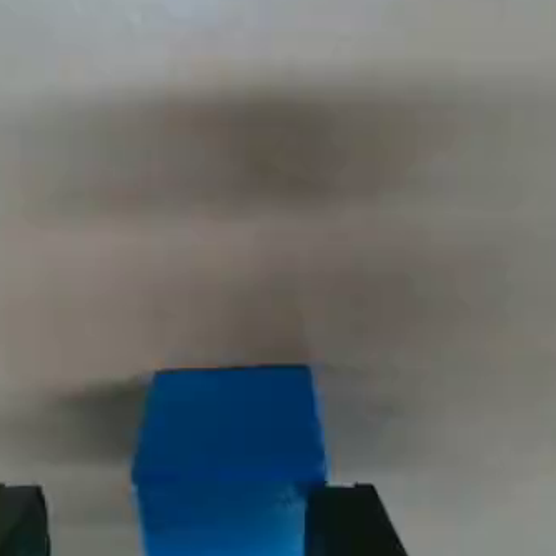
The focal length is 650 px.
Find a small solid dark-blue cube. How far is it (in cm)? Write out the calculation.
Location: (230, 451)
Endpoints: (137, 488), (323, 481)
Span in the image = sqrt((323 - 137)^2 + (488 - 481)^2) = 186 px
Actual span: about 4.6 cm
Depth = focal length * actual span / span in the image = 650 * 4.6 / 186 = 16.1 cm
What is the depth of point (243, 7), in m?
0.157
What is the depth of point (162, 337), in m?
0.198
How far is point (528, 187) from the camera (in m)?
0.174
